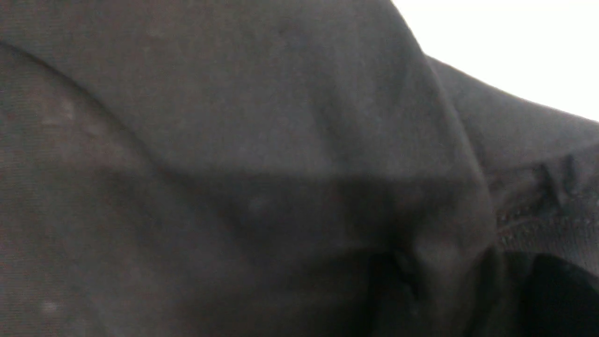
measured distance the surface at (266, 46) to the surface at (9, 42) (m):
0.072
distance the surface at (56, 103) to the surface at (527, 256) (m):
0.134
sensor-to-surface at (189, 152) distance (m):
0.117
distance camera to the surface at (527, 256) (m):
0.109
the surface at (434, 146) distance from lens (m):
0.112
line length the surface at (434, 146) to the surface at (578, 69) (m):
0.051
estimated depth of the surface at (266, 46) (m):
0.116
